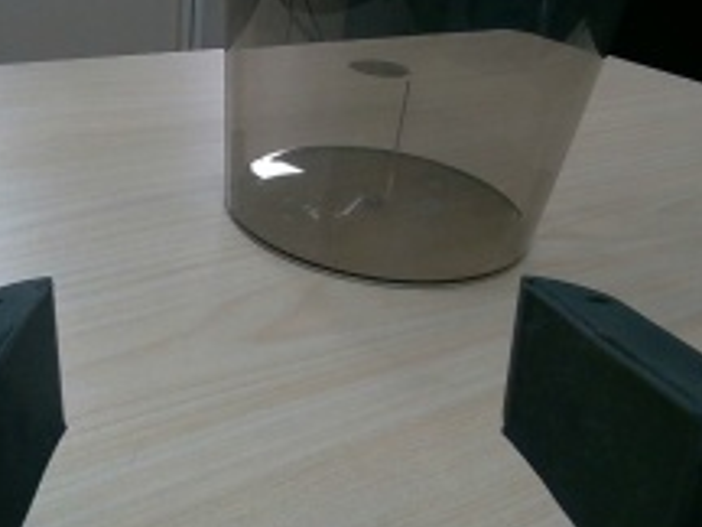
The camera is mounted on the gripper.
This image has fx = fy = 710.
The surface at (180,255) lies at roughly 28 centimeters from the camera.
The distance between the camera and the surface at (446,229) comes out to 28 centimeters.
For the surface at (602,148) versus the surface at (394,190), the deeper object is the surface at (602,148).
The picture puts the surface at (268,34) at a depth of 25 centimeters.
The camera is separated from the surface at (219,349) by 23 centimeters.
